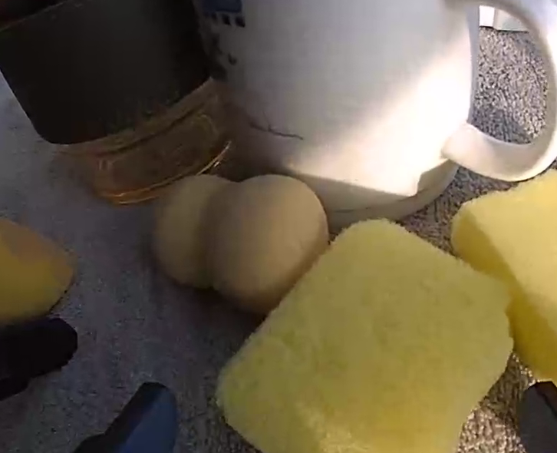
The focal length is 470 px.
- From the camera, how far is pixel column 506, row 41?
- 22.4 cm
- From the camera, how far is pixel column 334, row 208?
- 14.8 cm
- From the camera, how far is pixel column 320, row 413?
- 9.4 cm
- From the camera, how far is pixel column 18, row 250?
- 14.1 cm
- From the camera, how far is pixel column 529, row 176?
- 12.0 cm
